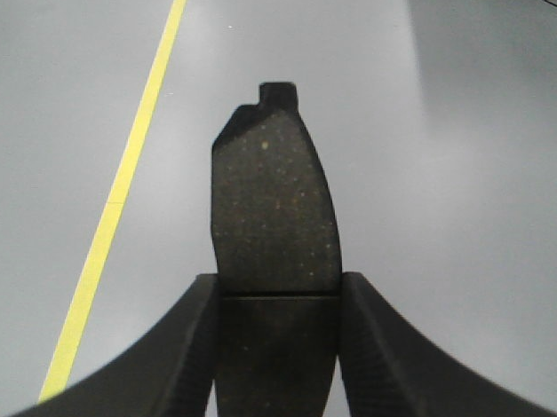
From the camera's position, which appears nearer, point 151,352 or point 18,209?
point 151,352

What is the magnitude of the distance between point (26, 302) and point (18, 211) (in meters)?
0.223

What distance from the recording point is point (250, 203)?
124 millimetres

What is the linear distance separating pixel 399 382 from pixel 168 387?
0.035m

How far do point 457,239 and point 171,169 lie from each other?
720mm

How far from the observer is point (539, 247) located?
1064 millimetres

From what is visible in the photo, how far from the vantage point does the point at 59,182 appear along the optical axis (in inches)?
42.52

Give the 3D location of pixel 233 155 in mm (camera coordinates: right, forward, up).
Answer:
(-13, 127, 15)

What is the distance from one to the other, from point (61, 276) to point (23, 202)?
20.4 centimetres

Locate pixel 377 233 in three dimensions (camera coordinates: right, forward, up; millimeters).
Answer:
(244, 1078, -62)

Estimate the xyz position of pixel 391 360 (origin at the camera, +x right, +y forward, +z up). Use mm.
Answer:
(18, 73, -25)

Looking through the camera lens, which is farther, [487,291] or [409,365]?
[487,291]

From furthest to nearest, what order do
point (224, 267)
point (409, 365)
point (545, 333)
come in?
1. point (545, 333)
2. point (224, 267)
3. point (409, 365)

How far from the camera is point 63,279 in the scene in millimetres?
1078

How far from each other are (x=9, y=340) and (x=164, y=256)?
408 millimetres

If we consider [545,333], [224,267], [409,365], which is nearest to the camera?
[409,365]

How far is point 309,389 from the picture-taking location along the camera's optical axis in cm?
12.6

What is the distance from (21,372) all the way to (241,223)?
1.155 meters

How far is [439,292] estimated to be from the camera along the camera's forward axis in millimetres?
1060

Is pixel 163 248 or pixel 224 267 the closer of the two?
pixel 224 267

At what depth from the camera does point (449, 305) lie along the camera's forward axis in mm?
1054

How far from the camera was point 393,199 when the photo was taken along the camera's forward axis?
1078mm

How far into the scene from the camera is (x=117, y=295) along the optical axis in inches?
42.39
